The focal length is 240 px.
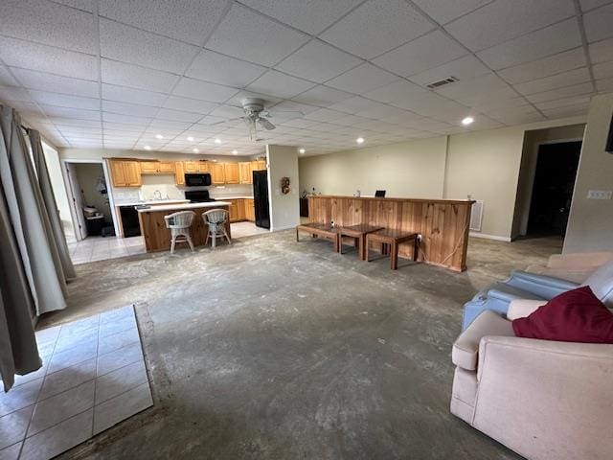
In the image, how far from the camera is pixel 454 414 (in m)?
1.42

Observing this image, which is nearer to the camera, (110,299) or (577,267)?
(577,267)

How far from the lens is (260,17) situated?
5.21 ft

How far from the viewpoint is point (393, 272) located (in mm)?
3674

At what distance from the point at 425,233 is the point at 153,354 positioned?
4015mm

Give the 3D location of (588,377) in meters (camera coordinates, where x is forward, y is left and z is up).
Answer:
(0.96, -1.13, -0.59)

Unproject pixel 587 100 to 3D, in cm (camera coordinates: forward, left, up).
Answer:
(342, -399, 184)

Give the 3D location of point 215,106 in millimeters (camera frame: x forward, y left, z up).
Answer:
(3270, 1239, 1667)

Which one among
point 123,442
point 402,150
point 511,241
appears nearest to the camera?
point 123,442

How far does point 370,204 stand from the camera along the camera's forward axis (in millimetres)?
4832

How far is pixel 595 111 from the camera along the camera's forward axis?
10.8 feet

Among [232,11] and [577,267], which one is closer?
[232,11]

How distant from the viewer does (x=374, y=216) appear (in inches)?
189

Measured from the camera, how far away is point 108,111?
3369mm

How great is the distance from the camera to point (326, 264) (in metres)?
4.09

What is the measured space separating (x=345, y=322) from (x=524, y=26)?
276 centimetres

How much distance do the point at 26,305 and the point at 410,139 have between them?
24.1 feet

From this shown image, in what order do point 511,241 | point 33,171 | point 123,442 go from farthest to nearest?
point 511,241 → point 33,171 → point 123,442

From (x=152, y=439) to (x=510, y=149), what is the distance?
7.00 m

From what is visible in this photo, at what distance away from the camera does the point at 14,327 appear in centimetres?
176

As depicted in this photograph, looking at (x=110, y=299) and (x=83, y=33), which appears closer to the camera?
(x=83, y=33)

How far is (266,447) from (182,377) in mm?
875

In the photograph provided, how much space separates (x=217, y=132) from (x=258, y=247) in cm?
248
